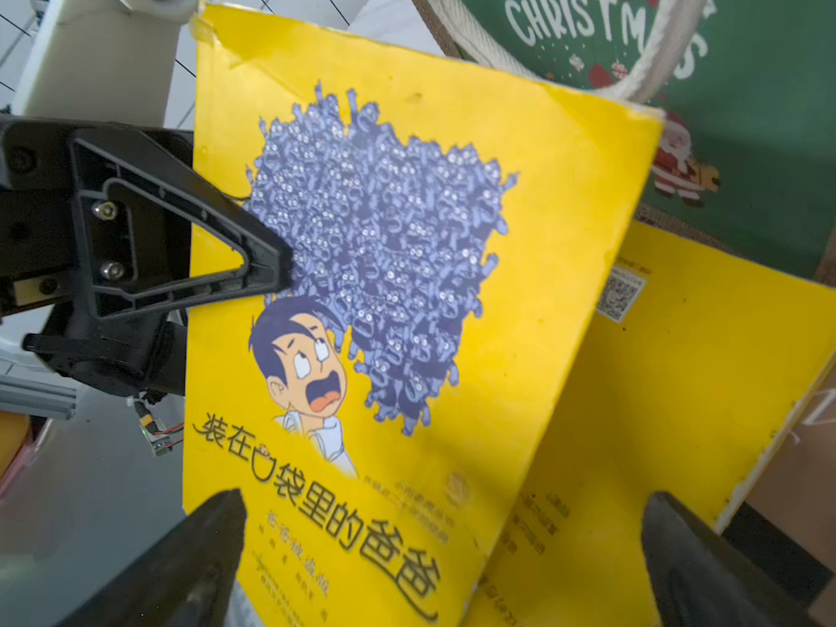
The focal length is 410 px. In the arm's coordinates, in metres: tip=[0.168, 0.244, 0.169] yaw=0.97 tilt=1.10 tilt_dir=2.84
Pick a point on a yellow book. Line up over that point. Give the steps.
Yellow book: at (443, 181)
Spot straight below the gripper: (493, 520)
Gap right in the image ~ 0.015 m (as if seen from straight overhead; perspective puts the point's pixel left of the landing spot)
Gap up in the image ~ 0.068 m
Image right, in the arm's axes = (cos(yaw), sin(yaw)) = (cos(0.97), sin(0.97)) = (0.565, 0.825)
Image up, in the arm's axes = (-sin(yaw), cos(yaw)) = (-0.825, 0.565)
Move = gap right * image right + gap up * image up = 0.015 * (0.565, 0.825) + 0.068 * (-0.825, 0.565) = (-0.048, 0.051) m
Target = tip + move = (0.168, 0.244) + (-0.048, 0.051) = (0.120, 0.295) m
Distance to move = sqrt((-0.048)**2 + 0.051**2) = 0.070 m
Lined up to begin with (within 0.02 m)? 0.070 >= 0.02, so no
